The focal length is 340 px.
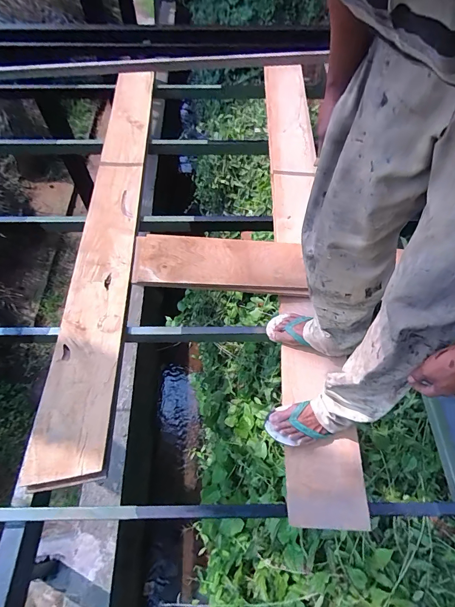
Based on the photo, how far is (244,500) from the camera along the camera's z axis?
1.296m

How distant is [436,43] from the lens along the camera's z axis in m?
0.208

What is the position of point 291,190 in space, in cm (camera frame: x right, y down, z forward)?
(26.3, -46.1, 140.7)

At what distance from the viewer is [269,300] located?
1460mm

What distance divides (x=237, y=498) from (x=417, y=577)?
2.083ft

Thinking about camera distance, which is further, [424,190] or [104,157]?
[104,157]

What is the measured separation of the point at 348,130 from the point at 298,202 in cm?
74.4

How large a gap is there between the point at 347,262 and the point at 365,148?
216mm

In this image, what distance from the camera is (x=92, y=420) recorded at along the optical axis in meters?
0.893

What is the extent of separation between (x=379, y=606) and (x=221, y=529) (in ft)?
1.831

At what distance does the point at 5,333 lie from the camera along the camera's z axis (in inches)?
44.04

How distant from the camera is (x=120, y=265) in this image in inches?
47.52

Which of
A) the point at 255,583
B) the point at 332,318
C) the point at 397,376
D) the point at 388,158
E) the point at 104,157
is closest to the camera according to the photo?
the point at 388,158

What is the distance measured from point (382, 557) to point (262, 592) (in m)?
0.408

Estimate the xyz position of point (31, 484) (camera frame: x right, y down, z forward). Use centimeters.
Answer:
(-47.0, 43.6, 81.6)

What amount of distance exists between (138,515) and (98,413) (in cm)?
27.3

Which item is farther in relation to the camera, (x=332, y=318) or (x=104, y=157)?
(x=104, y=157)

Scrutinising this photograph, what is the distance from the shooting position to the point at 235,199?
214.7 cm

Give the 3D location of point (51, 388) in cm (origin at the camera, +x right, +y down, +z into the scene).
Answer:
(-49.1, 23.9, 96.0)

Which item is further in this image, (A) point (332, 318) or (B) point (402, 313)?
(A) point (332, 318)

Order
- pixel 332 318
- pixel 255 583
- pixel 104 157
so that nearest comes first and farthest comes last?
pixel 332 318, pixel 255 583, pixel 104 157

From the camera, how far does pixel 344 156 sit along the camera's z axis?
567 millimetres

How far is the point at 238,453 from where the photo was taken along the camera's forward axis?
127.6 centimetres
